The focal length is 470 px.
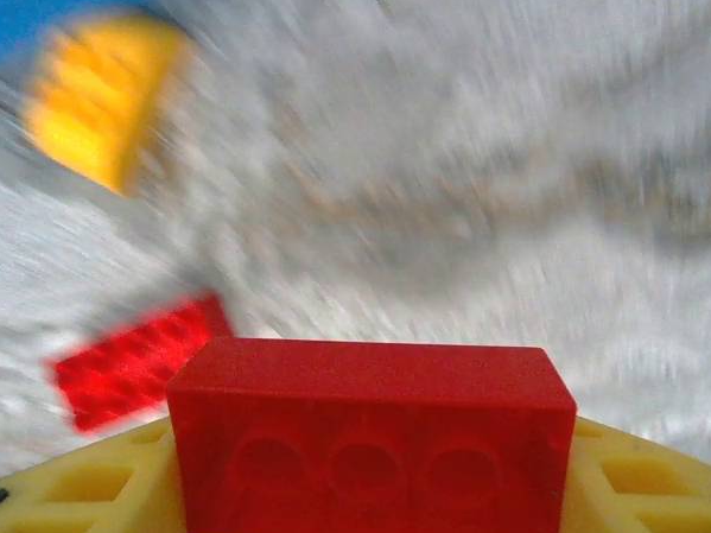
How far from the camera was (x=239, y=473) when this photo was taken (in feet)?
0.234

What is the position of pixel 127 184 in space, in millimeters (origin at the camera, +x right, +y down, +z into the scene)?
(-85, -31, 173)

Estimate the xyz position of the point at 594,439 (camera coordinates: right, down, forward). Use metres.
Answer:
(0.040, 0.029, 0.077)

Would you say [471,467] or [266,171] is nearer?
[471,467]

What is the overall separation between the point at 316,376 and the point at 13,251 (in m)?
0.175

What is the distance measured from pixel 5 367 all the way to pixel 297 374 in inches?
7.18

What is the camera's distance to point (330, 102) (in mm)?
163

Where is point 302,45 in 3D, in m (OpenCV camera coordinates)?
(-0.019, -0.078, 0.162)

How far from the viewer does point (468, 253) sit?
0.531ft

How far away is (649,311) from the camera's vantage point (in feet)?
0.510

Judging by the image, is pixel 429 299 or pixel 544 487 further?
pixel 429 299

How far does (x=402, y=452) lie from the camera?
68mm

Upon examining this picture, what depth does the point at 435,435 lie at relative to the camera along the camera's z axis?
0.221 feet

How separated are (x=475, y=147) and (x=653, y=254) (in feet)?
0.228

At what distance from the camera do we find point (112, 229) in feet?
0.588

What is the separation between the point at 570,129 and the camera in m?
0.153

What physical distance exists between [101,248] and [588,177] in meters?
0.181

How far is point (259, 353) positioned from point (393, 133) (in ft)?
0.344

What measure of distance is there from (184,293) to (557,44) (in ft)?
0.521

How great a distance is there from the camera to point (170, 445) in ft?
0.255

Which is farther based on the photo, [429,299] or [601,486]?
[429,299]
